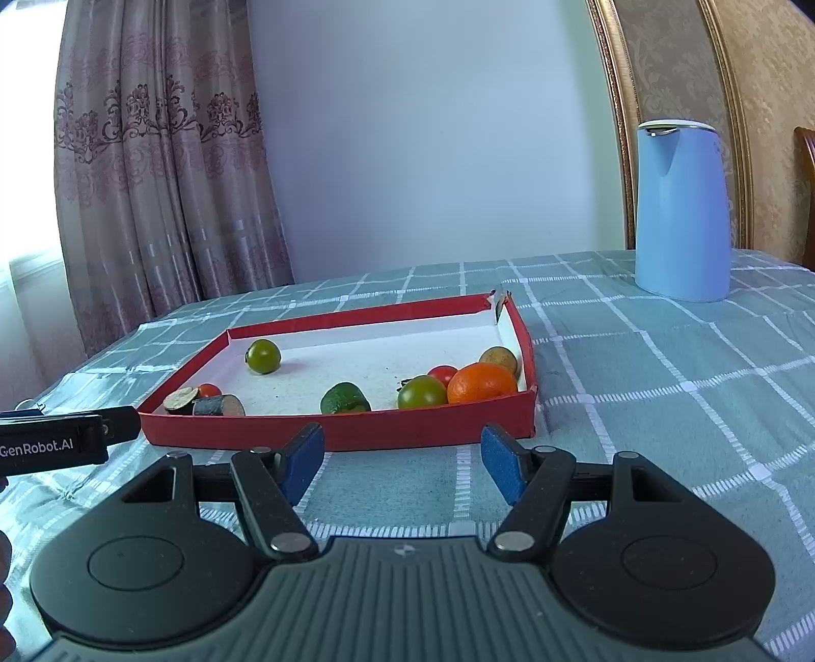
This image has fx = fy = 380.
**Question:** Does a push to the left in the image carry the green tomato seen at (423, 391) toward or away from the blue kettle?
**Answer:** away from

**Question:** Suppose the green tomato seen at (423, 391) got nudged directly away from the blue kettle. Would it move to the left or right in the image?
**Answer:** left

**Question:** At a constant speed, which of the orange seen at (477, 382) or the blue kettle would the camera reach later if heading straight for it?
**Answer:** the blue kettle

**Question:** To stretch a string straight from the camera to one object, which needs the longer string, the orange seen at (477, 382) or the blue kettle?
**Answer:** the blue kettle

